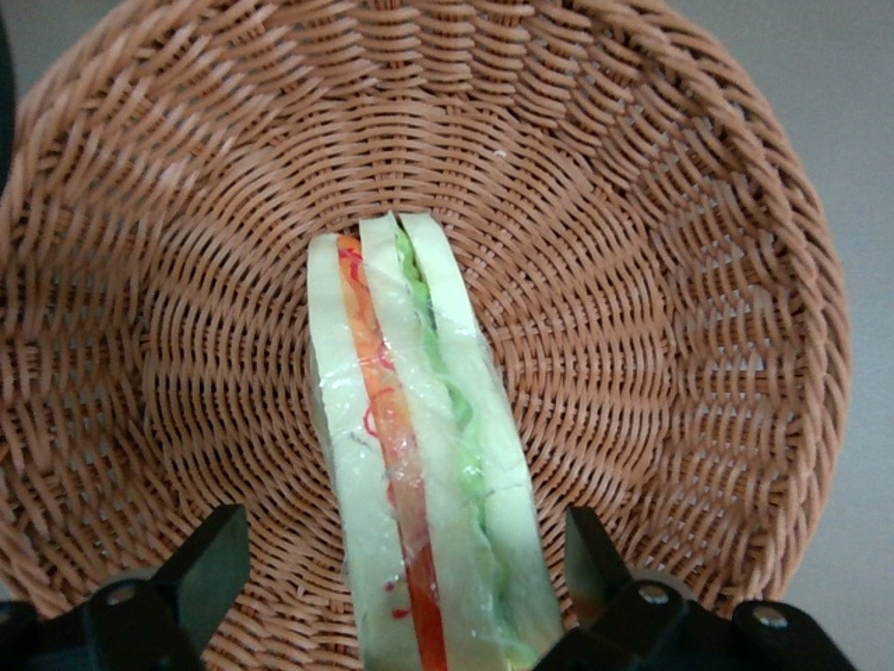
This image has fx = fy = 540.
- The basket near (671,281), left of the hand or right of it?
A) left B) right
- B) right
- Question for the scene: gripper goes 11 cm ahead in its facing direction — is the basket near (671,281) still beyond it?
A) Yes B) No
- B) No
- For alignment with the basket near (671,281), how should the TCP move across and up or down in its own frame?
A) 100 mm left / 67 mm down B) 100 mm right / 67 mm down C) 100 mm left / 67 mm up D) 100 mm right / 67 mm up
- D) 100 mm right / 67 mm up
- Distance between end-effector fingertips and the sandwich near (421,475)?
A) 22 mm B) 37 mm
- B) 37 mm
